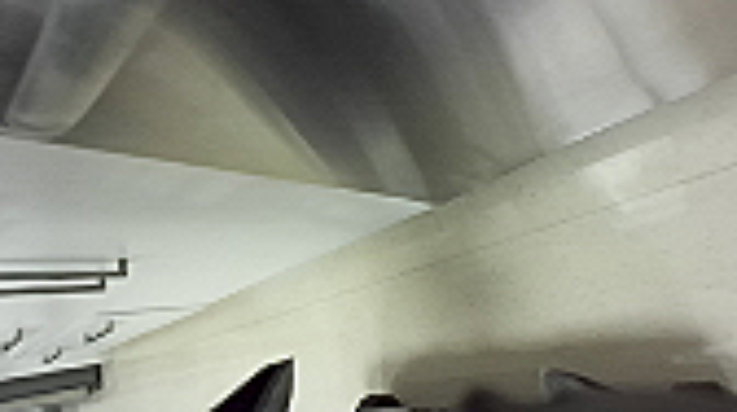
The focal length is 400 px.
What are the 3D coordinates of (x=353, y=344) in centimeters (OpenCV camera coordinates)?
(-3.8, 36.6, 104.5)

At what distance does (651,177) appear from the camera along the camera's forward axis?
0.672 meters

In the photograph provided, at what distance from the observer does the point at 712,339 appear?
598 millimetres

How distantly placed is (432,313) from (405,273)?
113mm

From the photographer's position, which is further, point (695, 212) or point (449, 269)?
point (449, 269)

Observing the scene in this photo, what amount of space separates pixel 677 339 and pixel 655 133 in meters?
0.340

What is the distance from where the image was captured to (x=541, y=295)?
0.758m

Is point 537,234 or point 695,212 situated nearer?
point 695,212

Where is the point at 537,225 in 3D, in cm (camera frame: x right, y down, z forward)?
(33.2, 3.9, 77.5)

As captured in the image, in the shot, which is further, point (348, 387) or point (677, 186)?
point (348, 387)

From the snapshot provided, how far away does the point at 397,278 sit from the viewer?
3.189ft

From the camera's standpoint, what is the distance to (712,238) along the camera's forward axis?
0.614 meters

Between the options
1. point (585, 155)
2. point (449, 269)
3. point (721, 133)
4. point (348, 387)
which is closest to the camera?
point (721, 133)

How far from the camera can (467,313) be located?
0.846 meters

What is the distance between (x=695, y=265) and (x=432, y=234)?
47.3cm

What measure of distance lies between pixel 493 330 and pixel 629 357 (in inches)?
9.17

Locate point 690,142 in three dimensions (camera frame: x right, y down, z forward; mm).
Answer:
(527, -104, 644)

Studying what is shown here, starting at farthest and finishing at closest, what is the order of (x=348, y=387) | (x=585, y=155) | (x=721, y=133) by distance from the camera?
(x=348, y=387) → (x=585, y=155) → (x=721, y=133)

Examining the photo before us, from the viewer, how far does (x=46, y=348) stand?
1.469 m

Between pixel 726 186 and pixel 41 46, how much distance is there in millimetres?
842

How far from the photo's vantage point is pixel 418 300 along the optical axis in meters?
0.923

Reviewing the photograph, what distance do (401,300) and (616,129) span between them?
1.882ft

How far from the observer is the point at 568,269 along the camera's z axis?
735mm
